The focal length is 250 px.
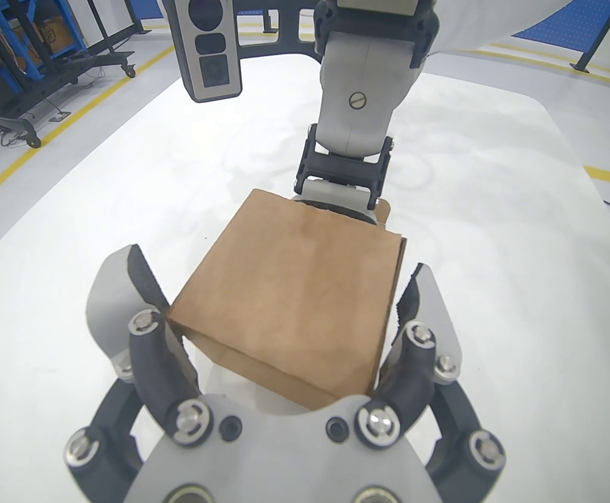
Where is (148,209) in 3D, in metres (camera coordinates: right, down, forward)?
(-0.149, -0.040, 0.227)

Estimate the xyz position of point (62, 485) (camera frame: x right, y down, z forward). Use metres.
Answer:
(-0.132, 0.129, 0.111)

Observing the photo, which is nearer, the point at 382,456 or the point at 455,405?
the point at 382,456

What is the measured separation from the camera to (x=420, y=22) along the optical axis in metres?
0.091

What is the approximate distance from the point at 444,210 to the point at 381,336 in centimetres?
20.2

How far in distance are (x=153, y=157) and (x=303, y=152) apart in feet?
0.715

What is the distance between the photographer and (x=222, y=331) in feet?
0.294

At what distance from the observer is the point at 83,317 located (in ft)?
0.542

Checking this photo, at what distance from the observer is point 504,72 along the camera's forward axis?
76.92 inches

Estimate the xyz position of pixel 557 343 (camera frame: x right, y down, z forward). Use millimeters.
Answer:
(184, 67, 180)

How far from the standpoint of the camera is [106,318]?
0.072m

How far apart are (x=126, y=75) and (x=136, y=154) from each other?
236.9cm

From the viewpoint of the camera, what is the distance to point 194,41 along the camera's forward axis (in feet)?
0.421

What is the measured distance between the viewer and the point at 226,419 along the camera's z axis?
5.9 cm

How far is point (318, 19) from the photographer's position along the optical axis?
0.095 metres

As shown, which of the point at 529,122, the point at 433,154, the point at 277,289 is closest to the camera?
the point at 277,289

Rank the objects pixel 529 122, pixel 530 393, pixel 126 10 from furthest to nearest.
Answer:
pixel 126 10, pixel 529 122, pixel 530 393

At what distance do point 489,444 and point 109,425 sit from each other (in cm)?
10.4

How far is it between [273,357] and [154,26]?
391.2cm

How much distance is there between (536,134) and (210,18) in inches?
17.08

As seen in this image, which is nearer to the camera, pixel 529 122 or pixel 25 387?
pixel 25 387

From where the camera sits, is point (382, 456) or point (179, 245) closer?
point (382, 456)

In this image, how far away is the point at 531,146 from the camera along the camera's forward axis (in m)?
0.327
